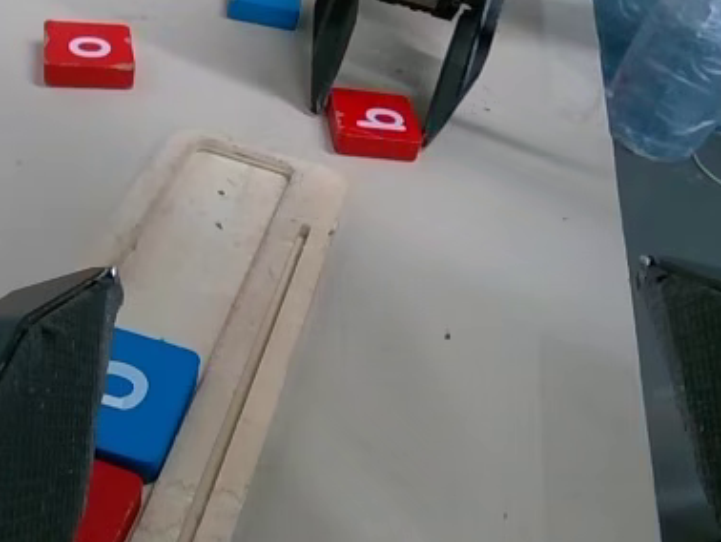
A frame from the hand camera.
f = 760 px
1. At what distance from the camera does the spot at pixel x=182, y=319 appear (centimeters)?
Looks like 18.6 cm.
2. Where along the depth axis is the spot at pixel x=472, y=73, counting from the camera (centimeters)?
Estimated at 28.7 cm.
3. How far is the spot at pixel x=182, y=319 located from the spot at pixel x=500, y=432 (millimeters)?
Estimated: 85 mm.
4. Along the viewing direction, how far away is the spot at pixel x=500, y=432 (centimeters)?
Approximately 19.4 cm.
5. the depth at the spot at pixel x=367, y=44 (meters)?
The spot at pixel x=367, y=44 sits about 0.327 m away.
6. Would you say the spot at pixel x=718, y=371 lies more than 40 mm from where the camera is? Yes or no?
Yes.
